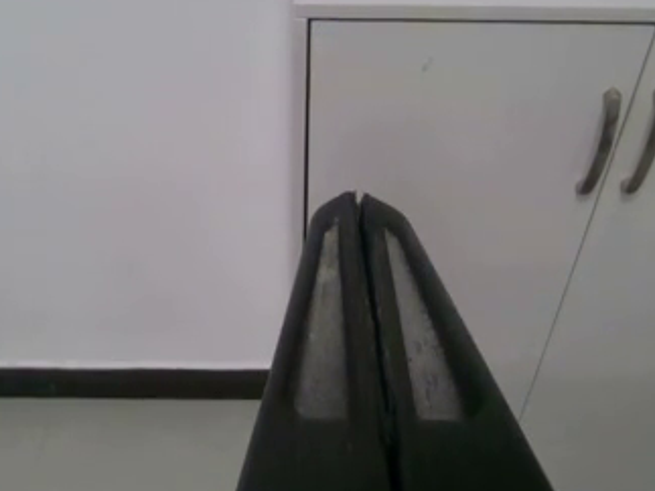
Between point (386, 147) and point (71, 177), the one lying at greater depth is point (71, 177).
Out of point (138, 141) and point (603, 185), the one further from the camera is point (138, 141).
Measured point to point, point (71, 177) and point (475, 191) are 19.6 inches apart.
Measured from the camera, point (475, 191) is 19.7 inches away.
